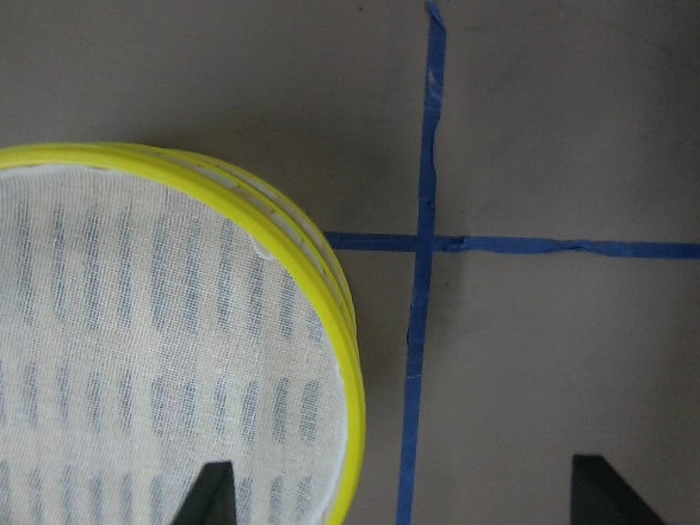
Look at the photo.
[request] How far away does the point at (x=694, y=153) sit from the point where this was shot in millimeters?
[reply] 315 mm.
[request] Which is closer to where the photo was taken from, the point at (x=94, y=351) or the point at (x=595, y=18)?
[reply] The point at (x=94, y=351).
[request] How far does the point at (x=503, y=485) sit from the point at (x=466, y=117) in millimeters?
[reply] 235 mm.
